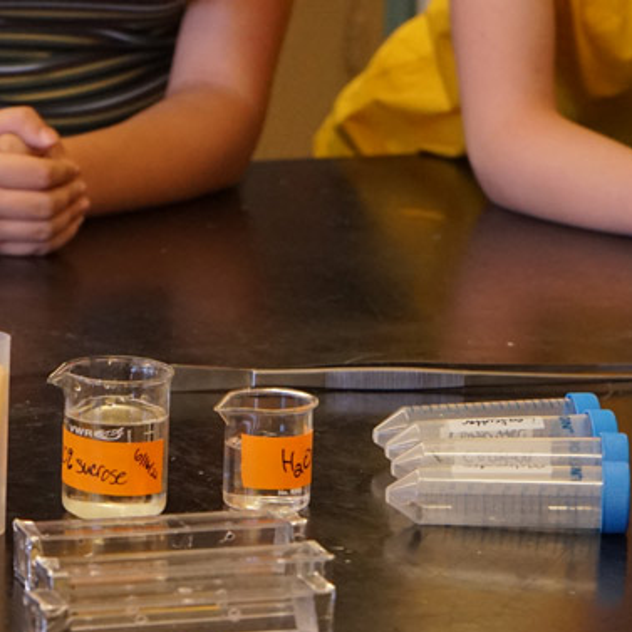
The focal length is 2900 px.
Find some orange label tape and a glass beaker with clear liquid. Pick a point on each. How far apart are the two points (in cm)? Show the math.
Orange label tape: pixel (113, 466), depth ≈ 134.8 cm
Glass beaker with clear liquid: pixel (114, 435), depth ≈ 134.4 cm
Offset in the image plane ≈ 1.5 cm
Depth offset = 134.8 - 134.4 = 0.4 cm
Distance = sqrt(offset in the image plane^2 + depth offset^2) = sqrt(1.5^2 + 0.4^2) = 1.6 cm
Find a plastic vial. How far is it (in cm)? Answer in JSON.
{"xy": [518, 498], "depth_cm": 137.3}
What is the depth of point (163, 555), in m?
1.253
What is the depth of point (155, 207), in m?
2.031
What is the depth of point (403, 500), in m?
1.390
